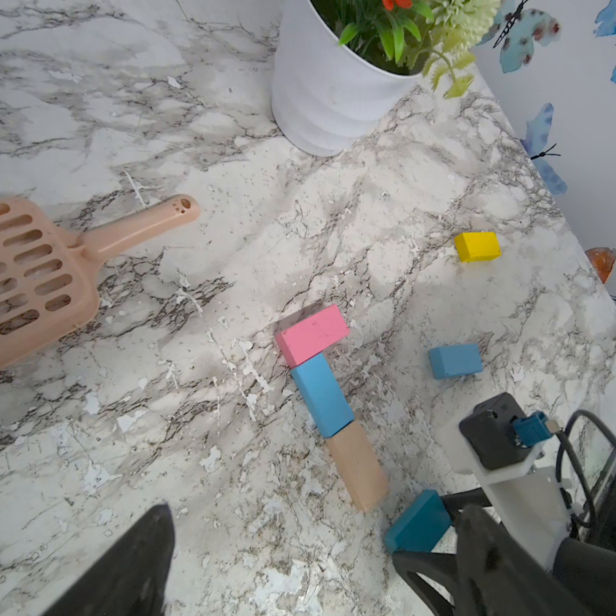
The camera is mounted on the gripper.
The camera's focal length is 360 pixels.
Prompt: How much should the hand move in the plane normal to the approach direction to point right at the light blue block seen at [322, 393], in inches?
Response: Right: 0.3 in, down: 3.7 in

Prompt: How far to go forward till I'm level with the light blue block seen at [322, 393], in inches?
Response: Roughly 6.7 in

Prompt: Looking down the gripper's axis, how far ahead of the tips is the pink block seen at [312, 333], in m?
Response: Roughly 0.199 m

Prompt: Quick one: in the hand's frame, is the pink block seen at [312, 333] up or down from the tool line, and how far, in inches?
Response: Down: 2.4 in

